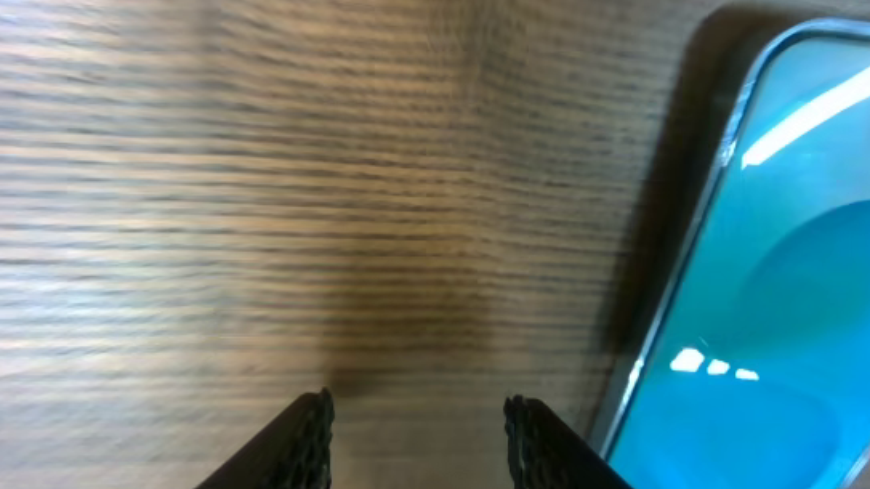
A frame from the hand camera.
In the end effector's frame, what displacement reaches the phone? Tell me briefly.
Head 2.9 inches right, 0.1 inches up and 0.5 inches forward.
